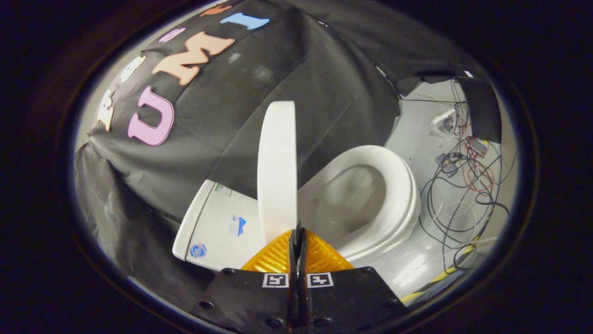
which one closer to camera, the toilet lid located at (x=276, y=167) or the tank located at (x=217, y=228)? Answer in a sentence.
Between the toilet lid located at (x=276, y=167) and the tank located at (x=217, y=228), the lens is nearest to the toilet lid.

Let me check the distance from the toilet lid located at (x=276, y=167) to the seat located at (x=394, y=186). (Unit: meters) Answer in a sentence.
The toilet lid located at (x=276, y=167) and the seat located at (x=394, y=186) sit about 0.227 meters from each other.

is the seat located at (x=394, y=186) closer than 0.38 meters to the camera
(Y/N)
Y

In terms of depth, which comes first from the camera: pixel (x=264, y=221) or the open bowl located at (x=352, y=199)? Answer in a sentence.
Between pixel (x=264, y=221) and the open bowl located at (x=352, y=199), the one closer to the camera is pixel (x=264, y=221).

